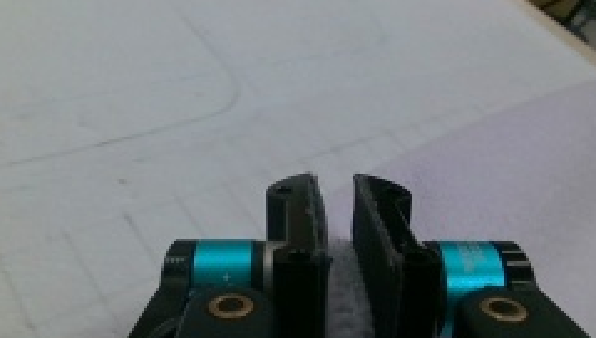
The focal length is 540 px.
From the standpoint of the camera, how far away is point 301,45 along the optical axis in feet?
0.945

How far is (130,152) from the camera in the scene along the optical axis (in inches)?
7.49

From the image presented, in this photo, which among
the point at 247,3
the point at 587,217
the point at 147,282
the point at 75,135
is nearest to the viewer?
the point at 147,282

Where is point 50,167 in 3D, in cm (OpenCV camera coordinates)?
(-8.0, 0.0, 17.3)

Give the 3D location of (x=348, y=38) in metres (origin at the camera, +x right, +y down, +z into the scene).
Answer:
(0.029, -0.074, 0.314)

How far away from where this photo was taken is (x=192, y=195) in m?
0.186

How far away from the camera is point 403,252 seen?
8.1cm

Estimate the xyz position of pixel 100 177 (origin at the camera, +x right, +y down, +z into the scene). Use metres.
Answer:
(-0.066, 0.003, 0.177)

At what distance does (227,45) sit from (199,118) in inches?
2.34

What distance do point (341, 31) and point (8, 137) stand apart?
199 millimetres

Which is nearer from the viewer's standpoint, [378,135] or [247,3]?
[378,135]

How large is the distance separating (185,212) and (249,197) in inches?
1.03

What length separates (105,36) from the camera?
0.765 feet

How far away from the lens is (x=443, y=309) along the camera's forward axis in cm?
8.1

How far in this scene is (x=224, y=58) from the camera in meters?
0.254

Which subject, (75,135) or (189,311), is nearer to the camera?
(189,311)

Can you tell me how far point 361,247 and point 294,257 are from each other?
0.063 ft

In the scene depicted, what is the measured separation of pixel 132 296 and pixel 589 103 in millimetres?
227

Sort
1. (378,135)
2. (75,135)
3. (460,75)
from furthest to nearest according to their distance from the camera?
(460,75) > (378,135) > (75,135)

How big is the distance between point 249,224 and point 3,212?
0.077 meters

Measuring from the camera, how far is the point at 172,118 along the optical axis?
211 millimetres

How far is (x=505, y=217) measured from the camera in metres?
0.202

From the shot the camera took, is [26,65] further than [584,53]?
No
